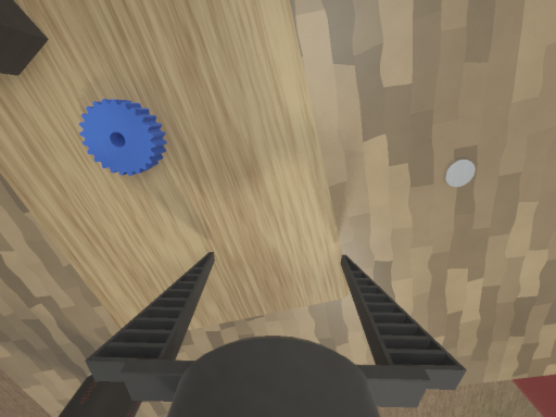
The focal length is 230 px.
closer to TCP (pixel column 133, row 24/the gear) - The gear
closer to TCP (pixel column 460, row 252/pixel column 540, row 95) - Pixel column 460, row 252
L/R of the coin w.r.t. gripper - Right
the coin approach-axis distance ahead of gripper - 0.014 meters
